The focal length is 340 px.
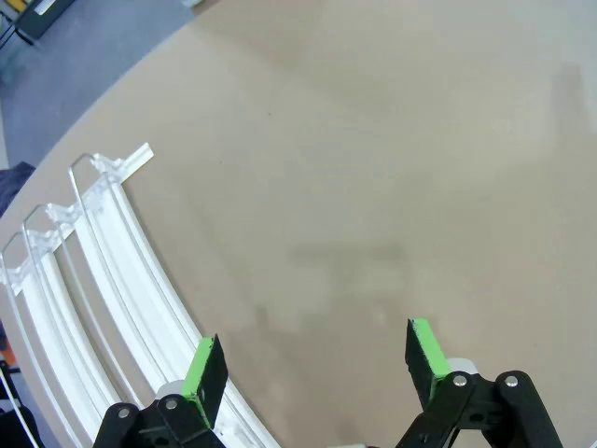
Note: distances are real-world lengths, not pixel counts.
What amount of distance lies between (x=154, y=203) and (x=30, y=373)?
0.262 m

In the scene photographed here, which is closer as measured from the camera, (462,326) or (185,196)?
(462,326)

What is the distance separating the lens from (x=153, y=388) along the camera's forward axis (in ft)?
0.814

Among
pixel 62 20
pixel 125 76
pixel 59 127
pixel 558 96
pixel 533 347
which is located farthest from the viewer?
pixel 62 20

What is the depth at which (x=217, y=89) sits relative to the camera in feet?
0.926

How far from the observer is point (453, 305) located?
0.748 feet

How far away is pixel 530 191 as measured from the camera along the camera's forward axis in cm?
22.9

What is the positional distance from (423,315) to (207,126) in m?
0.232

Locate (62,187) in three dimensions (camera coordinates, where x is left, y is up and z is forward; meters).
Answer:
(0.253, 0.045, 0.298)

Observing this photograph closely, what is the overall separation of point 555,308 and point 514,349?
0.161ft

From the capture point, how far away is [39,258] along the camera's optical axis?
287 millimetres

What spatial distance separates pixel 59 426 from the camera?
26.0 centimetres

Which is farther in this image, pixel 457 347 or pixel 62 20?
pixel 62 20

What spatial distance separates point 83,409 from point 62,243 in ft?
0.551

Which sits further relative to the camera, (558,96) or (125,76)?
(125,76)

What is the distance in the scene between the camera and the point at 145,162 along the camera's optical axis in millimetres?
282

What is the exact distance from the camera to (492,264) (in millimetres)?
227

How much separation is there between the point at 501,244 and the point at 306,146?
0.560 ft

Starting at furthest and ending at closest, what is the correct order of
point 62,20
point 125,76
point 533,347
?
point 62,20 > point 125,76 > point 533,347

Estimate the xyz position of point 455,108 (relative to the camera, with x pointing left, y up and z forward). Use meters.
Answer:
(-0.129, 0.099, 0.247)

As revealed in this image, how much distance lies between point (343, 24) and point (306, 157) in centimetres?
13.9

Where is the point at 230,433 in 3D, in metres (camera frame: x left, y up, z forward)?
(0.054, -0.162, 0.232)

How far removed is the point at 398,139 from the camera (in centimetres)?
25.1
